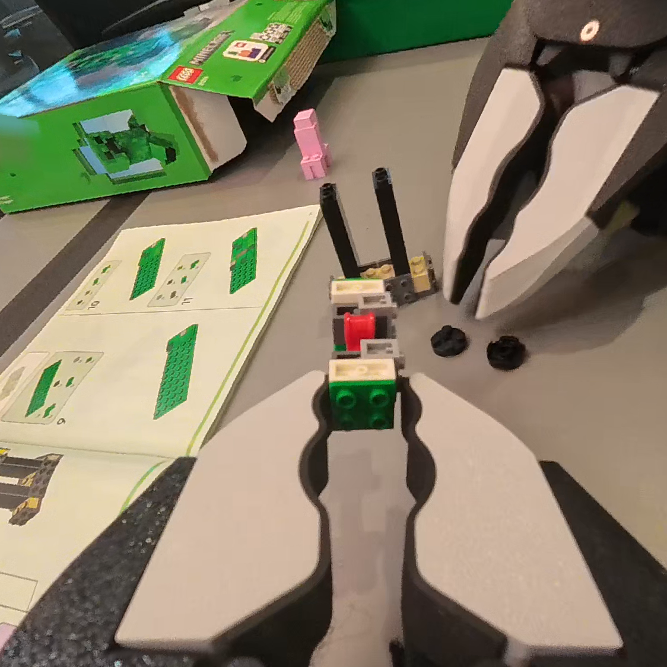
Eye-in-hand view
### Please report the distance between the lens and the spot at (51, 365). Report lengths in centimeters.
Estimated at 30.7 cm.

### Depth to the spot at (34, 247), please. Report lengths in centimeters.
46.3 cm or so.

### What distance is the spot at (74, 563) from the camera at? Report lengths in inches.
It's roughly 2.8 in from the lens.

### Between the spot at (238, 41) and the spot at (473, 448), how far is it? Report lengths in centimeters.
approx 44.0 cm

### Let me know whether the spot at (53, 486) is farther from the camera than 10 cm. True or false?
true

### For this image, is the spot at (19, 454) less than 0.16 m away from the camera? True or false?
false

